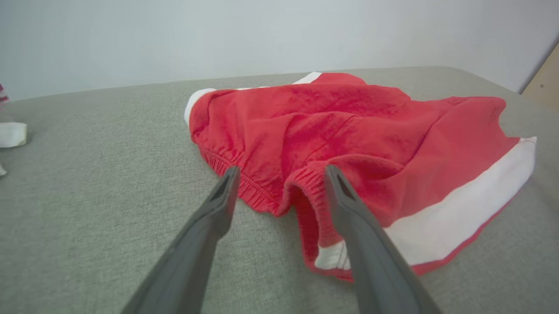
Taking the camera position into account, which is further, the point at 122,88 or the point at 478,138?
the point at 122,88

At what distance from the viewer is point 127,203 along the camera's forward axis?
16.3cm

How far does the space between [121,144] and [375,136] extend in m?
0.24

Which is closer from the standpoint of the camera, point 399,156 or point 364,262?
point 364,262

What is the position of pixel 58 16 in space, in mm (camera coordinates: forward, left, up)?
(372, 421, 287)

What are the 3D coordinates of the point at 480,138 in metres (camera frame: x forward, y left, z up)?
(0.238, -0.235, 0.033)

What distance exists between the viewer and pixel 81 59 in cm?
42.5

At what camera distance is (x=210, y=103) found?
18.4 cm

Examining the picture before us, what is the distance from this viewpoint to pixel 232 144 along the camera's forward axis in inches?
6.85

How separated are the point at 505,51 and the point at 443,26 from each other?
0.41 m

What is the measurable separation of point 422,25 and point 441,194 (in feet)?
2.24

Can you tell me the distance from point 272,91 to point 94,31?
0.46 m

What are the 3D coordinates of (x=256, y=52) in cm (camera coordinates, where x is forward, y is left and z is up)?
(52.9, 5.6, 28.6)

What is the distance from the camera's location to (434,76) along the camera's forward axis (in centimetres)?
48.5

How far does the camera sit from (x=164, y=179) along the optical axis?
0.18 meters

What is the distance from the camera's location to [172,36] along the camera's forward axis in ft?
1.49

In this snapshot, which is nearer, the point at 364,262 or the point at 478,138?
the point at 364,262

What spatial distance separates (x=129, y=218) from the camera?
15.5 cm

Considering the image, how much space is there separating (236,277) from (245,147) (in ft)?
0.30

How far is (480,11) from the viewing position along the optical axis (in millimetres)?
643

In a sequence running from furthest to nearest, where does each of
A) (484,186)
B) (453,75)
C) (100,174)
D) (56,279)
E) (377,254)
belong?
(453,75), (484,186), (100,174), (56,279), (377,254)

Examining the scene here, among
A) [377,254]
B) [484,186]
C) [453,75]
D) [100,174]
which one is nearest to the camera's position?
[377,254]

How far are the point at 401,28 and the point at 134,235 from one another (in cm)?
79.5
